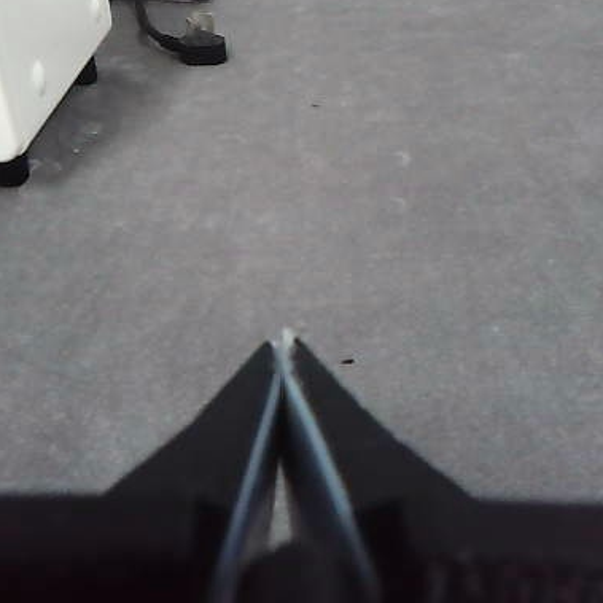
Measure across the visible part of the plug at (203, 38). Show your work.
True span ≈ 3.3 cm
Edge pixels: (182, 38), (223, 38)
Span in the image = 223 - 182 = 41 px
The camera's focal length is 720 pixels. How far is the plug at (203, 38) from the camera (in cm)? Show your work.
Distance = focal length × true span / span in the image = 720 × 3.3 / 41 = 58.0 cm
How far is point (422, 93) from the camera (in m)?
0.507
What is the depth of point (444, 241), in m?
0.359
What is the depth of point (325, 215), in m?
0.379
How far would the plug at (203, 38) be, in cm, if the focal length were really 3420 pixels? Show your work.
Distance = focal length × true span / span in the image = 3420 × 3.3 / 41 = 275.3 cm
